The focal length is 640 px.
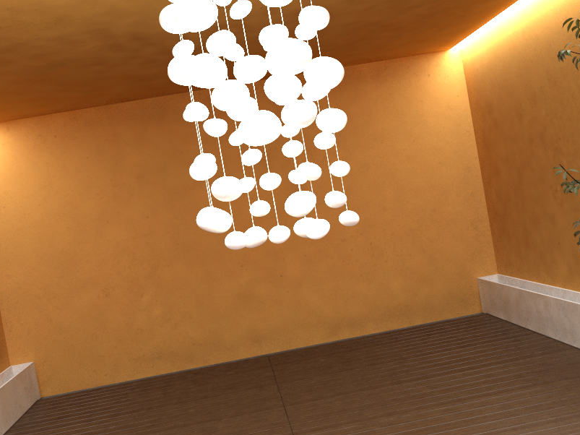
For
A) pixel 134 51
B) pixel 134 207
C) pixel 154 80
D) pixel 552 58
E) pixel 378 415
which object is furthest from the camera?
pixel 134 207

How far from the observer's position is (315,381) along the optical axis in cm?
571

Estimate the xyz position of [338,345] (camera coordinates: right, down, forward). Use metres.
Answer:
(0.52, 1.38, 6.89)

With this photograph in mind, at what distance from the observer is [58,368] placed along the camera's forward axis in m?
6.88

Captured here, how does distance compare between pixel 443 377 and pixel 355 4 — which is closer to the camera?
pixel 355 4

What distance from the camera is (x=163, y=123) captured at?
22.9ft

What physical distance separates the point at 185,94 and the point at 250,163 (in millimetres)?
4860

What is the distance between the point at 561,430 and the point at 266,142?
2.80m

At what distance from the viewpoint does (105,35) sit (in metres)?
4.48

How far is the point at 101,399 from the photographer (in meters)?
6.30

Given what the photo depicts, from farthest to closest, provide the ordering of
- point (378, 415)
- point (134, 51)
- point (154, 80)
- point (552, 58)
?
point (154, 80)
point (552, 58)
point (134, 51)
point (378, 415)

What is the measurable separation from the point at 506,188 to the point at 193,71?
5.39m

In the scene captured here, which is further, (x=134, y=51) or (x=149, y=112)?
(x=149, y=112)

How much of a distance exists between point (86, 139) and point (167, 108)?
937 mm

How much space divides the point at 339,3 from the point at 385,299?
3.61 meters

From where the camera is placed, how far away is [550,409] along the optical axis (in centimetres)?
420

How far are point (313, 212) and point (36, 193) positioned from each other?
3.02 m

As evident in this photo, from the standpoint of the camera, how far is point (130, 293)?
22.8ft

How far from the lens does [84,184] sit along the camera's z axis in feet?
22.6

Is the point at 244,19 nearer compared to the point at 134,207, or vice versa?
the point at 244,19

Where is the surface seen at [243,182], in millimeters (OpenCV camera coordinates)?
(-188, -140, 2555)

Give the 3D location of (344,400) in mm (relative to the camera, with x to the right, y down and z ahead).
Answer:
(431, 1440, 5047)

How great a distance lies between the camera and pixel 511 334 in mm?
6156
